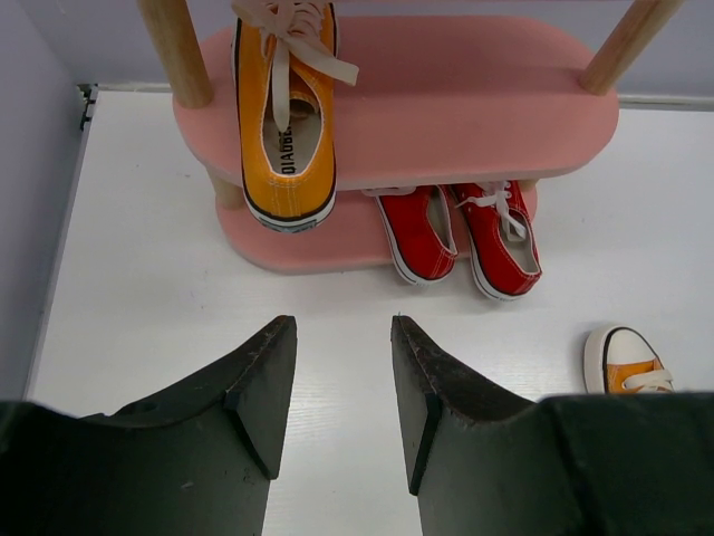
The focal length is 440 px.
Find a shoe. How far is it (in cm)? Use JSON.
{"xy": [504, 254], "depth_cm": 44.5}
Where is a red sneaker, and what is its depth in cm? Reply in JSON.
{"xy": [415, 212], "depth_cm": 47.4}
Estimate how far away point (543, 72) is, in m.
0.40
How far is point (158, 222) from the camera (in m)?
0.52
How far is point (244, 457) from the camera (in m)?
0.09
